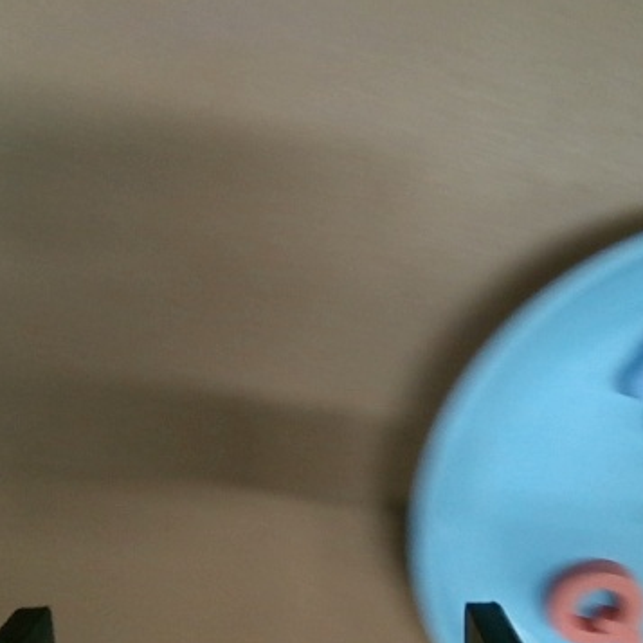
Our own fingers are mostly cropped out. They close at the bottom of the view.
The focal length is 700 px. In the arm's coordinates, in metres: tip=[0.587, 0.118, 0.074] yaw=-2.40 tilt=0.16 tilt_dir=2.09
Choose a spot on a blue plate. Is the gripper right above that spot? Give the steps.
Blue plate: at (519, 467)
Where the gripper would land: (280, 473)
Error right in the image ≈ 0.080 m
Error up in the image ≈ 0.005 m
Image right, in the arm's axes = (cos(yaw), sin(yaw)) = (cos(-2.40), sin(-2.40)) = (-0.737, -0.675)
Image up, in the arm's axes = (-sin(yaw), cos(yaw)) = (0.675, -0.737)
Move = error right * image right + error up * image up = 0.080 * (-0.737, -0.675) + 0.005 * (0.675, -0.737) = (-0.056, -0.058) m
Target = tip + move = (0.587, 0.118) + (-0.056, -0.058) = (0.531, 0.060) m
Length of the move = sqrt((-0.056)^2 + (-0.058)^2) = 0.081 m
Lined up (within 0.02 m)? 0.081 >= 0.02, so no
